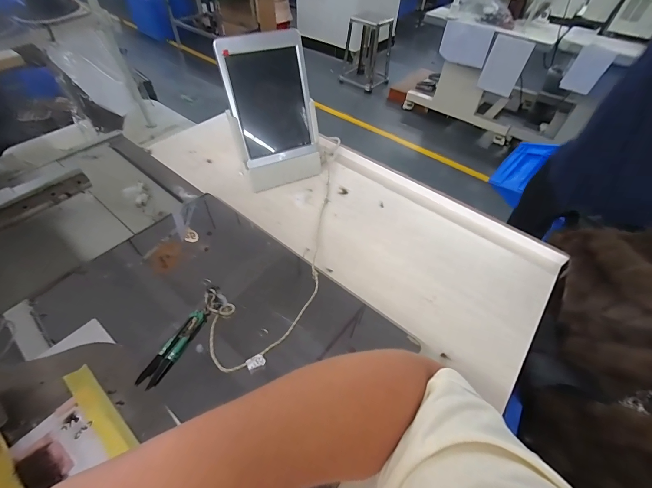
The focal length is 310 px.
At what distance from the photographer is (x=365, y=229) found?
1.824ft

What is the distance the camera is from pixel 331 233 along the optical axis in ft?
1.767

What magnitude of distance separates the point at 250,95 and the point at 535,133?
2301mm

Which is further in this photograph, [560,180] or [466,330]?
[560,180]

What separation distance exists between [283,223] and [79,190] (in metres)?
0.348

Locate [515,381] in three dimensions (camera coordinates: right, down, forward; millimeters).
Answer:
(244, 177, 394)

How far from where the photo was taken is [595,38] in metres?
1.572

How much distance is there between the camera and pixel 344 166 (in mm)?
655

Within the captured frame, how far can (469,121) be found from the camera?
7.388ft

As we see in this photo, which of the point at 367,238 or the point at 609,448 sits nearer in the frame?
the point at 609,448

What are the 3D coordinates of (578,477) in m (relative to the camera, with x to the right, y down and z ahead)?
(0.291, 0.270, 0.352)

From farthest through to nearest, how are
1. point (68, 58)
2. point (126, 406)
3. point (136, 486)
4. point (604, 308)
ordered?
1. point (68, 58)
2. point (604, 308)
3. point (126, 406)
4. point (136, 486)

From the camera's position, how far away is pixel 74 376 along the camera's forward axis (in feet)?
1.161

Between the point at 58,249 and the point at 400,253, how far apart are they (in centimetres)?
59.2

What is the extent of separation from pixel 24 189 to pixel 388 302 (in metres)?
0.576

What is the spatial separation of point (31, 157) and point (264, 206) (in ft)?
2.263

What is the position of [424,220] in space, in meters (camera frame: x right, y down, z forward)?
(0.184, -0.043, 0.571)

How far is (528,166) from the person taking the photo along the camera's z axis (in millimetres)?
1184

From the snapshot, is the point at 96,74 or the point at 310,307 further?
the point at 96,74

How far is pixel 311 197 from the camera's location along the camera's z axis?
588mm

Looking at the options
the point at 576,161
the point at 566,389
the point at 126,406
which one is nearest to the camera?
the point at 126,406

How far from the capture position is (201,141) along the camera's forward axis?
0.709m

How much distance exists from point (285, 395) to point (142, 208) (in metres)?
0.487
